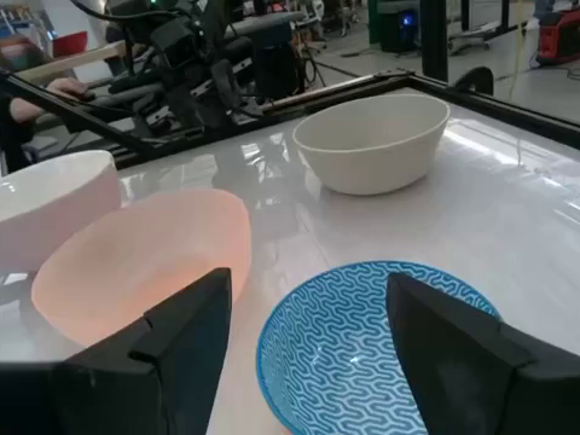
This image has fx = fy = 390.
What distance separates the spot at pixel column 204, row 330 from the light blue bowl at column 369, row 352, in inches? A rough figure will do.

Close to 8 in.

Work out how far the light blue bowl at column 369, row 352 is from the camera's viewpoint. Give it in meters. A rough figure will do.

Estimated at 0.26 m.

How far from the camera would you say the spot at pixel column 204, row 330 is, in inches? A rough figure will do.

Depth: 3 in.

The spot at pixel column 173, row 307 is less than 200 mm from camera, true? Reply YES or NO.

YES.

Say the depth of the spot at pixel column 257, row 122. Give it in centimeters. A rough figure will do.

It's 73 cm away.

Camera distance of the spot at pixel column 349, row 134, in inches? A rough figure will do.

It's about 21 in away.

